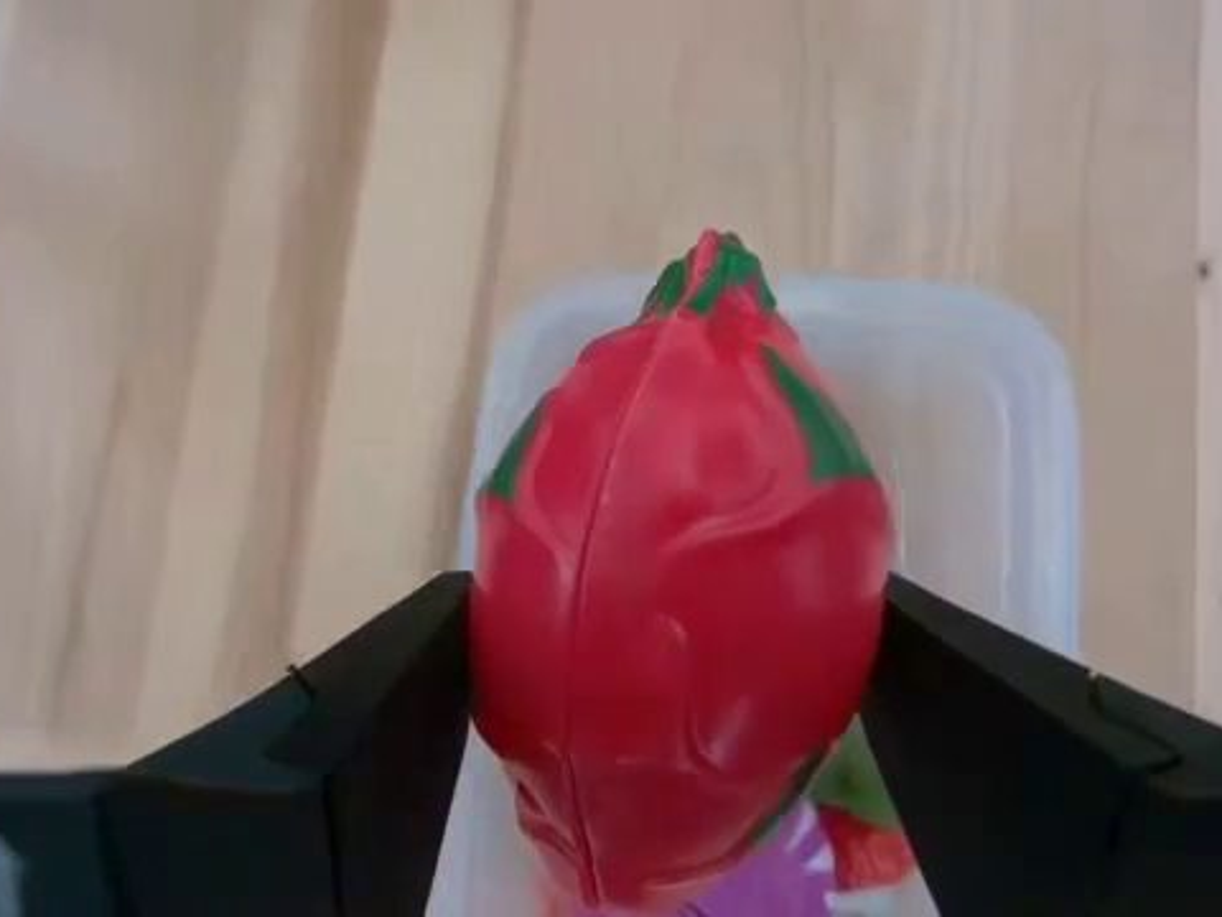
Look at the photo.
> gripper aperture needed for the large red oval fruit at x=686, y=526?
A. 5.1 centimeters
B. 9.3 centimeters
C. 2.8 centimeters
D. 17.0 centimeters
A. 5.1 centimeters
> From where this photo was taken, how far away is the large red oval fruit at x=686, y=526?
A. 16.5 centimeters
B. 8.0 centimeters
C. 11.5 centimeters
B. 8.0 centimeters
